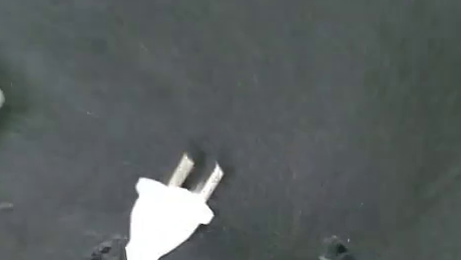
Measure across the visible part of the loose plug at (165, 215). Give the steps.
True size ≈ 2.7 cm
Endpoints: (137, 182), (186, 239)
Size in pixels = sqrt((186 - 137)^2 + (239 - 182)^2) = 75 px
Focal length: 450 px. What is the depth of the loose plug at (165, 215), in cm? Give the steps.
Depth = focal length * true size / size in pixels = 450 * 2.7 / 75 = 16.2 cm
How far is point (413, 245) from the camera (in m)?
0.169
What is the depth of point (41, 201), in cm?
15.0
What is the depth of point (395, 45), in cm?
14.7
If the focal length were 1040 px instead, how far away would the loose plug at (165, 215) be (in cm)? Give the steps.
Depth = focal length * true size / size in pixels = 1040 * 2.7 / 75 = 37.4 cm
